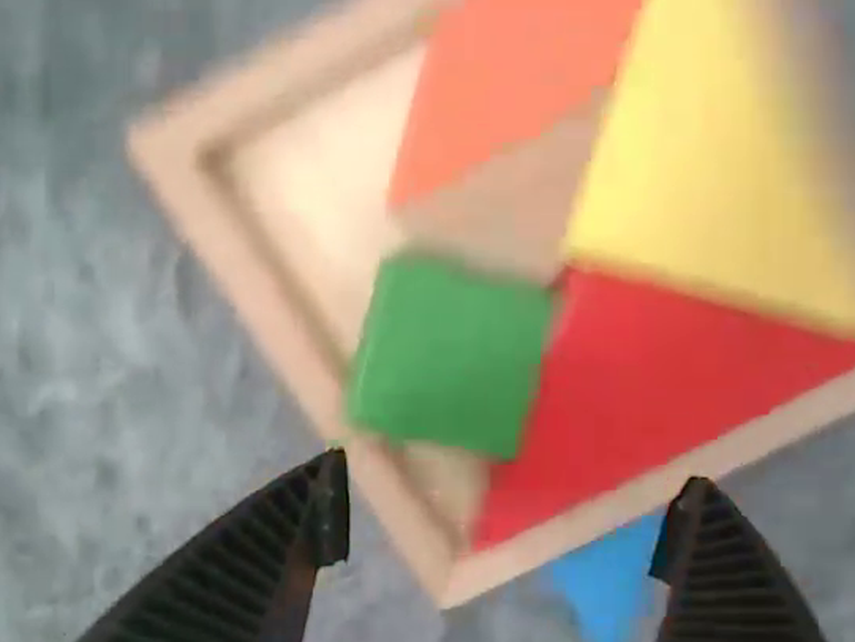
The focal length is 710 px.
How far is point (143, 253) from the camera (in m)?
0.15
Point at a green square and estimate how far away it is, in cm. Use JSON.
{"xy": [444, 356], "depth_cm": 14.2}
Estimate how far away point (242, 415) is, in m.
0.16
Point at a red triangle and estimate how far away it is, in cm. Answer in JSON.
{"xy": [658, 396], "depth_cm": 14.9}
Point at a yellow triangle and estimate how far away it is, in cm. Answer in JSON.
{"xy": [721, 160], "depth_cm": 13.7}
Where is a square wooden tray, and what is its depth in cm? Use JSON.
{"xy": [302, 345], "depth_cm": 14.5}
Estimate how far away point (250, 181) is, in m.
0.14
